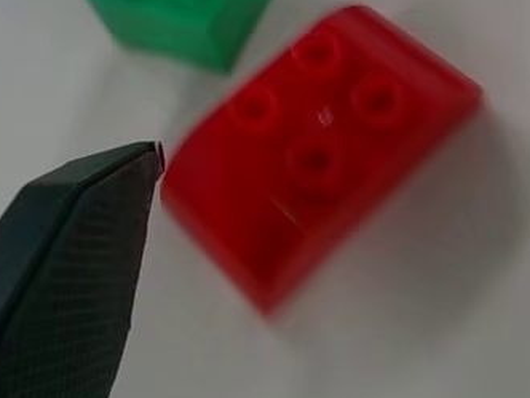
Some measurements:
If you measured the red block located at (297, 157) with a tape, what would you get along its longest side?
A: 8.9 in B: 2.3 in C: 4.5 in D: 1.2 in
B: 2.3 in
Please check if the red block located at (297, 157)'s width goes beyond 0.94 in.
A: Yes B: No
A: Yes
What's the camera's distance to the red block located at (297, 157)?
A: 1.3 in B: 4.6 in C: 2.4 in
B: 4.6 in
